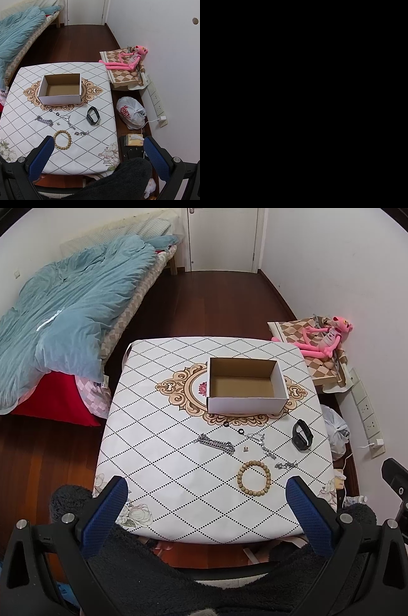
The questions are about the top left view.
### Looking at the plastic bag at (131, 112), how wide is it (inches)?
7.6 inches.

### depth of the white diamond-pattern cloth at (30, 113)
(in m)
0.407 meters.

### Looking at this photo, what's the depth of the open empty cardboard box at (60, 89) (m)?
0.480 meters.

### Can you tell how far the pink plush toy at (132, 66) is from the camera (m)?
0.792 meters.

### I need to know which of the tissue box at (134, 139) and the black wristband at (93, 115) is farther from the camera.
The tissue box.

